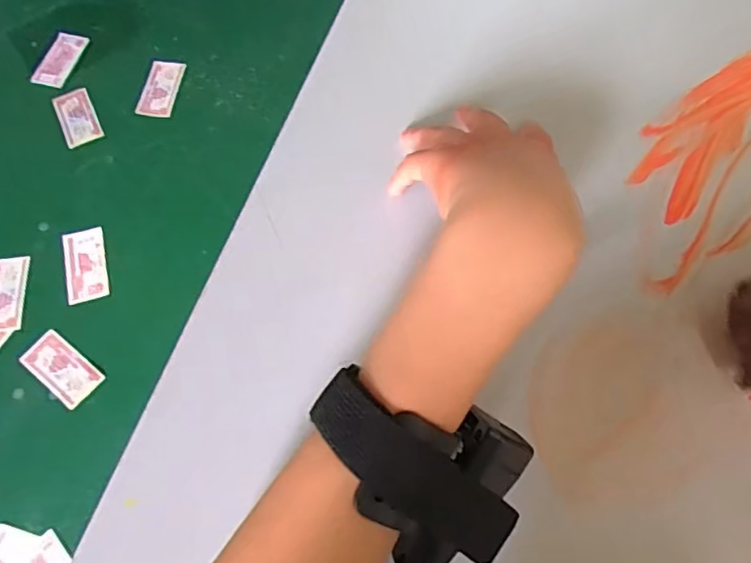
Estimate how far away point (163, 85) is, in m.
1.233
